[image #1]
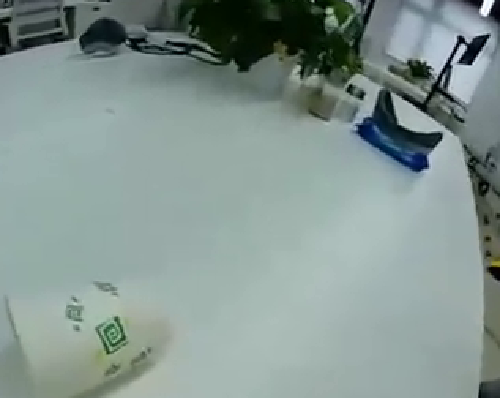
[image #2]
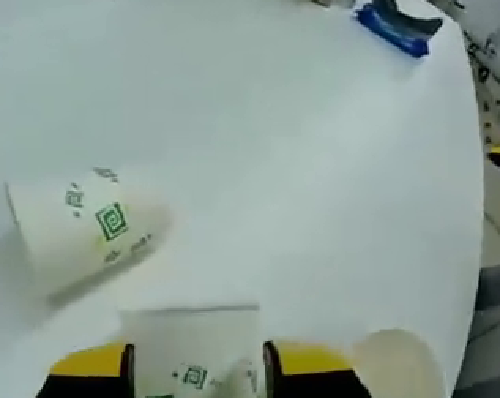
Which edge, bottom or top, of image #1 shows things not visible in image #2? Top.
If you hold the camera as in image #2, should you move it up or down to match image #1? Up.
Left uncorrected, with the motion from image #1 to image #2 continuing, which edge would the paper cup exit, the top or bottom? Top.
